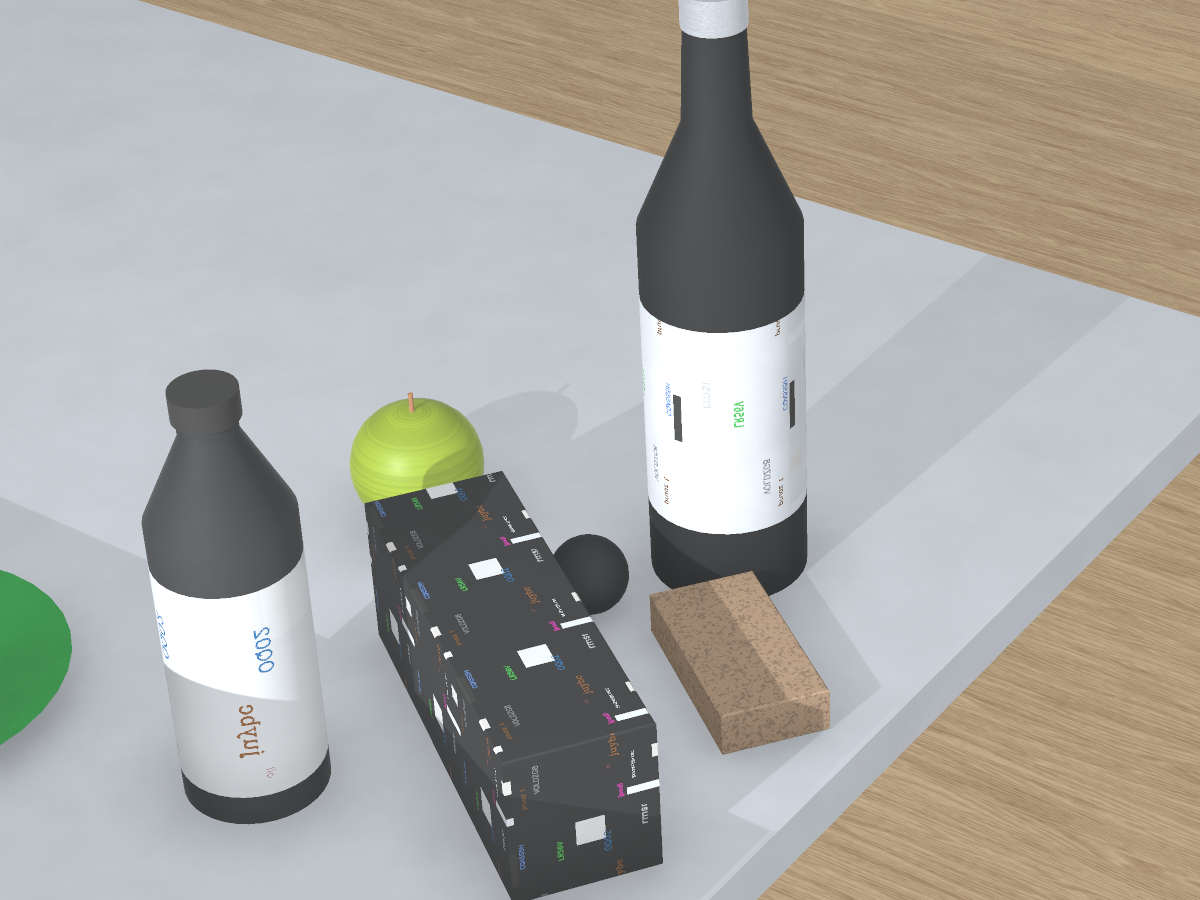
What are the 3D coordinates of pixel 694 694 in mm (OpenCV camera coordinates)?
(43, 111, 1338)

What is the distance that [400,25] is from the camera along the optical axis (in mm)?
3603

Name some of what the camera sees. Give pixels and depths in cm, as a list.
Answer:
- ball [594,570]: 138.1 cm

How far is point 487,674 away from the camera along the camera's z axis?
1.245 m

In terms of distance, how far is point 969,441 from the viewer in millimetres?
1515

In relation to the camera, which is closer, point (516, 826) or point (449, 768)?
point (516, 826)

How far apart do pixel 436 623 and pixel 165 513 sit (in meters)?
0.133

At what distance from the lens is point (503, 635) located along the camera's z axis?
1267 millimetres

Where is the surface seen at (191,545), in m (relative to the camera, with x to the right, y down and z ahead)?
(-0.167, 0.039, 1.212)

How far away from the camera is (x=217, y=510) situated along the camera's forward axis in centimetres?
120.9

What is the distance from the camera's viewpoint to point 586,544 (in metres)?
1.388

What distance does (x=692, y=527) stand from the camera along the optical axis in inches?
54.69

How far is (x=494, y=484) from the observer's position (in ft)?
4.477

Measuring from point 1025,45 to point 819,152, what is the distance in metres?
0.357

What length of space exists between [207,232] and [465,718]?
0.577 meters

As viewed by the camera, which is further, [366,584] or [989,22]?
[989,22]

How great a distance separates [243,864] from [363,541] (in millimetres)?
241

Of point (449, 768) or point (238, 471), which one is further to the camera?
point (449, 768)
